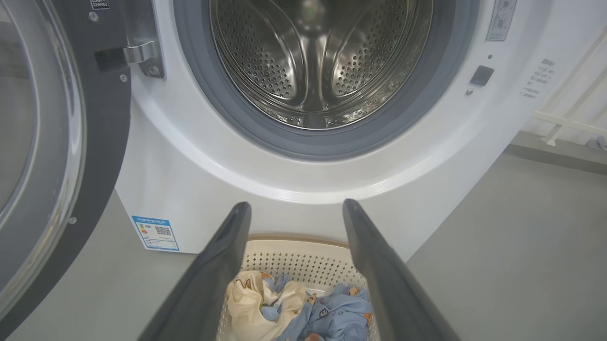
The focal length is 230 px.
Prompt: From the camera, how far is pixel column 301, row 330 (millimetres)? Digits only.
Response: 395

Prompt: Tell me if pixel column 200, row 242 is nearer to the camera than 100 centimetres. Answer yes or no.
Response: Yes.

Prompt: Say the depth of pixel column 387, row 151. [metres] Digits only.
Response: 0.356

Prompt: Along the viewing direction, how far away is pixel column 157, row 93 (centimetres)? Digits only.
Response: 27.5

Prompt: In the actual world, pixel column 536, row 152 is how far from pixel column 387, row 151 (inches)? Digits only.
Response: 51.8

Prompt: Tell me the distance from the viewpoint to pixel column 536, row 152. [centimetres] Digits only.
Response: 114.6

